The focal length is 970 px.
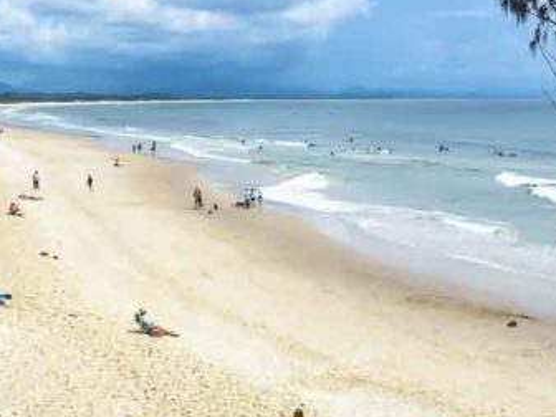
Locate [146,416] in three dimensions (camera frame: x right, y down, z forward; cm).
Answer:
(-214, 338, 1554)

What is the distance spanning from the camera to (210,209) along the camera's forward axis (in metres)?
39.7

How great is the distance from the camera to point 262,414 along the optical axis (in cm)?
1608

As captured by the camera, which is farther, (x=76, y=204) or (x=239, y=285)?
(x=76, y=204)

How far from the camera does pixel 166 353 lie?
1904cm

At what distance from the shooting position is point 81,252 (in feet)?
95.0

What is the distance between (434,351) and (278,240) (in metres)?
13.1

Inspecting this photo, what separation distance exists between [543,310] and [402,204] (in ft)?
64.8

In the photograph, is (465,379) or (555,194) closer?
(465,379)

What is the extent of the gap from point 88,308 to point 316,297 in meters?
6.17

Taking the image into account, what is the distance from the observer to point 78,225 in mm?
33608

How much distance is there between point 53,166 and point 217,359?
36.9m

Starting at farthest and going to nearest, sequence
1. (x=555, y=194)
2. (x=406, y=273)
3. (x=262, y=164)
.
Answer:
(x=262, y=164)
(x=555, y=194)
(x=406, y=273)

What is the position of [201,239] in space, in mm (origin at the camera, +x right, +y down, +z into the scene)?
(-2619, 1043, 32959)

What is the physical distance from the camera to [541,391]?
18468 mm

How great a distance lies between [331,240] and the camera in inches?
1332

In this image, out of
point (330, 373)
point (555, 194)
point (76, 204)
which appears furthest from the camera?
point (555, 194)

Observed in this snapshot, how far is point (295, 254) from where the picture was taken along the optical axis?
3098 centimetres

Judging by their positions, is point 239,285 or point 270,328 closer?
point 270,328

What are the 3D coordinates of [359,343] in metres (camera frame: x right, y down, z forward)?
(1.77, 2.93, 21.13)

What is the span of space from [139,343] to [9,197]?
2091cm

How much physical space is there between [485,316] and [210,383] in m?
8.78

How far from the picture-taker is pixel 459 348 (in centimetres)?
2106
